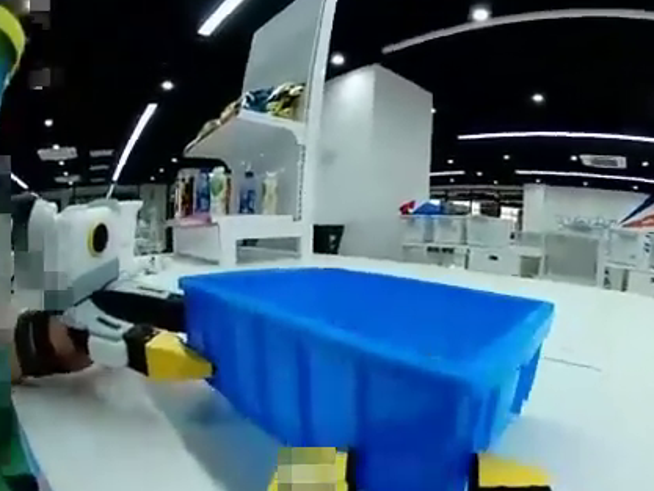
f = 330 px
Compute the depth of the spot at (507,157) in camera coordinates.
[A] 5.18 m
[B] 9.06 m
=> [A]
Give the 3D distance separating the spot at (507,157) and the spot at (248,184).
[A] 8.62 m
[B] 14.03 m
[C] 3.25 m
[D] 5.30 m
=> [D]
how far away is the spot at (430,107) from the spot at (424,181)
[A] 2.08 m
[B] 9.52 m
[C] 4.45 m
[D] 0.97 m
=> [D]
